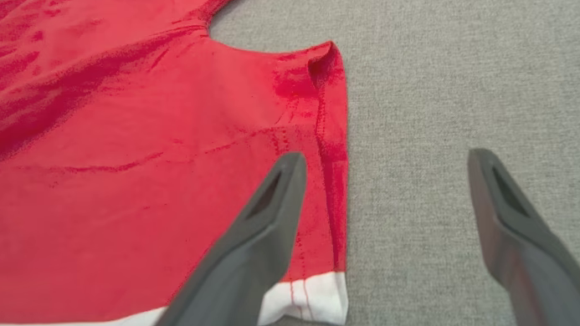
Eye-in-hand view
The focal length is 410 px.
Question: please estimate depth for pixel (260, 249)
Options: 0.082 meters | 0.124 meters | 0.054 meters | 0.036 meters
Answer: 0.082 meters

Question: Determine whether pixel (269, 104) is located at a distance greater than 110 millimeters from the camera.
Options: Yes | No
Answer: Yes

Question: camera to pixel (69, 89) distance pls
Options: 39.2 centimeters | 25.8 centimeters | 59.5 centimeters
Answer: 25.8 centimeters

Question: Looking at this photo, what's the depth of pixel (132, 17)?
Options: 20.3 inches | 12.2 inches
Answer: 12.2 inches

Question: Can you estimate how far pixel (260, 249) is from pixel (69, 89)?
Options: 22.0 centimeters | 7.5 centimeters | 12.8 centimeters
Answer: 22.0 centimeters

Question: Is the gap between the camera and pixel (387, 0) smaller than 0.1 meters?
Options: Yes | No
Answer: No

